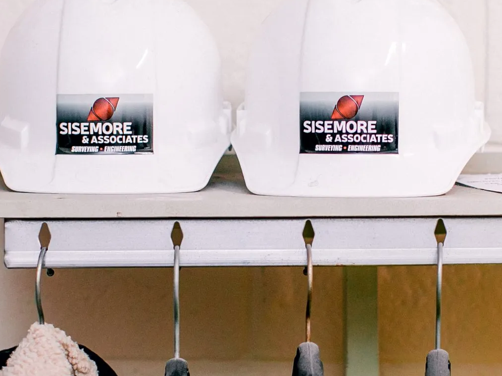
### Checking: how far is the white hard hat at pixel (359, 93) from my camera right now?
Roughly 89.7 centimeters from the viewpoint.

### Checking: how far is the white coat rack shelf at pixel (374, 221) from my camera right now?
Roughly 87.2 centimeters from the viewpoint.

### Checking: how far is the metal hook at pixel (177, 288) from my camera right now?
Roughly 88.5 centimeters from the viewpoint.

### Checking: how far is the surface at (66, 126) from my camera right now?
Roughly 90.8 centimeters from the viewpoint.

